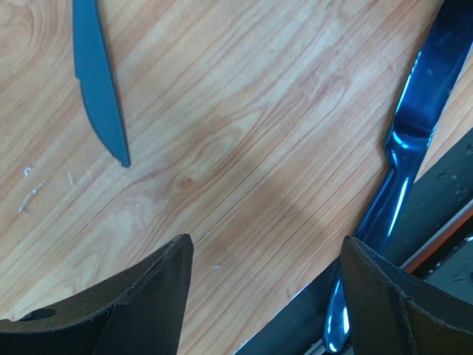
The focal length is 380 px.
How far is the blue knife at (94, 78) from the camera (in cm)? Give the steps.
True size ≈ 1.3 cm
Opposite edges: (79, 82), (113, 75)
Size in pixels = sqrt((113 - 79)^2 + (82 - 75)^2) = 35 px
Distance = focal length * true size / size in pixels = 380 * 1.3 / 35 = 14.1 cm
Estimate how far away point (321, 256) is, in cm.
17.5
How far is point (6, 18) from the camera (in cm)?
13.8
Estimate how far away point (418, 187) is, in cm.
17.4
